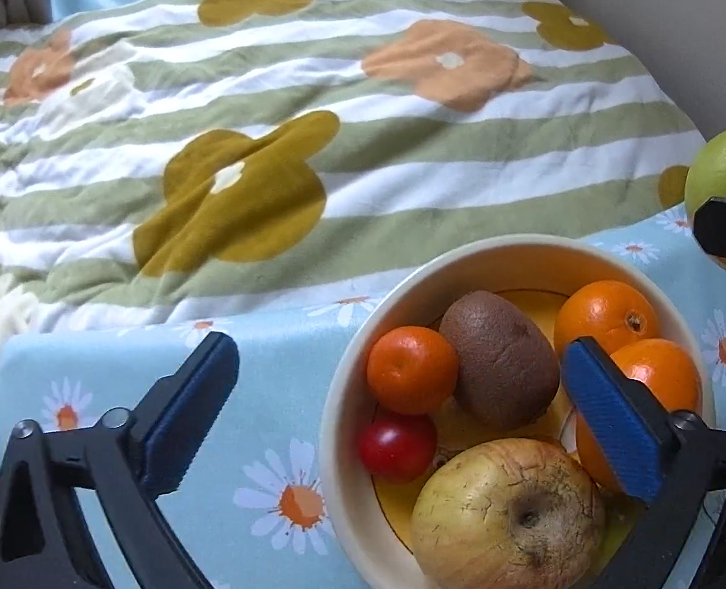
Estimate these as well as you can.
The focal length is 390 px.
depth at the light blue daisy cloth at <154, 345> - 7.6 inches
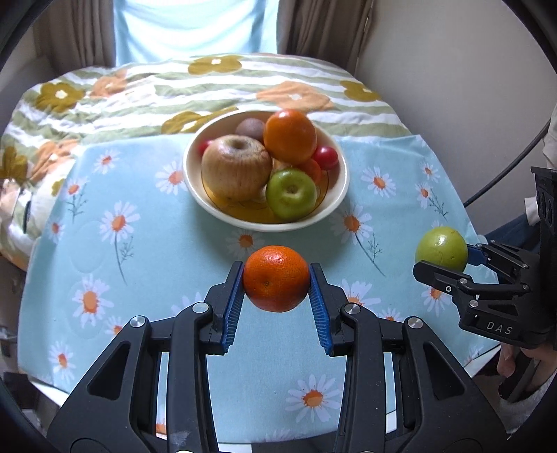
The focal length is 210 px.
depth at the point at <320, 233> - 9.3 inches
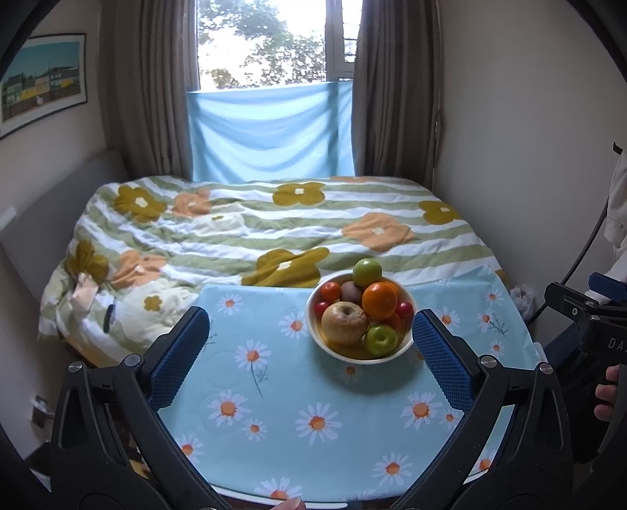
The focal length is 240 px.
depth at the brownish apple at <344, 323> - 13.2 inches
